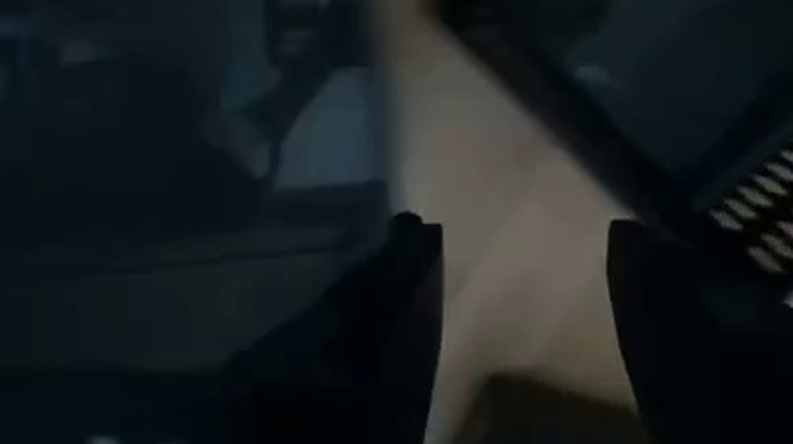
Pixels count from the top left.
**Say whether the dark grey basket at (97, 116) is less than 0.08 metres from the pincer tips.
A) No B) Yes**
A

